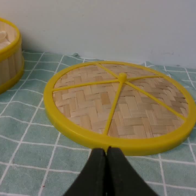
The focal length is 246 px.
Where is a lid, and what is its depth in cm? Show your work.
Location: (120, 108)
Opposite edges: (43, 92), (195, 122)
Size in pixels = sqrt((195 - 43)**2 + (122 - 92)**2) = 155 px
Real size ~ 24.7 cm
Distance from the camera = focal length * real size / size in pixels = 246 * 24.7 / 155 = 39.2 cm
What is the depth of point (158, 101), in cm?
39.3
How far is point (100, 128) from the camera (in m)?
0.34
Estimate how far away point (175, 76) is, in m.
0.53
